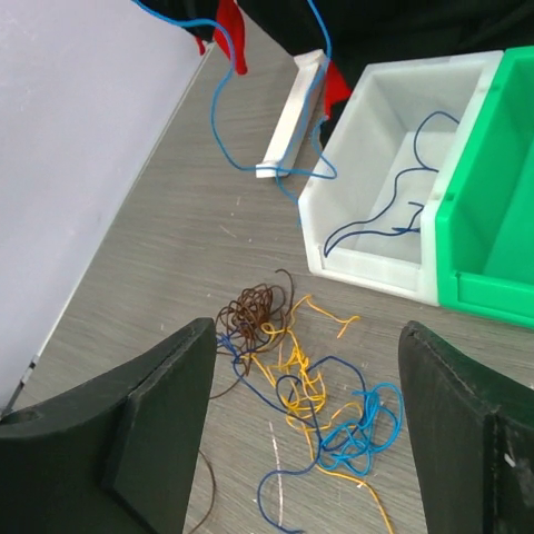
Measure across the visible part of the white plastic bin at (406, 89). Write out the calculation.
True size ~ 18.4 cm
Edge pixels: (360, 285), (418, 60)
Apparent size = sqrt((418 - 360)**2 + (285 - 60)**2) = 232 px
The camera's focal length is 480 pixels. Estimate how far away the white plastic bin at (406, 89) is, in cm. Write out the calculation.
Distance from the camera = focal length * true size / apparent size = 480 * 18.4 / 232 = 38.1 cm
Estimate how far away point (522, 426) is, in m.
0.067
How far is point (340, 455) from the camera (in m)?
0.346
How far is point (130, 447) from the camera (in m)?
0.081
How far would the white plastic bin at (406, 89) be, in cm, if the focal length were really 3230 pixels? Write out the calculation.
Distance from the camera = focal length * true size / apparent size = 3230 * 18.4 / 232 = 256.2 cm
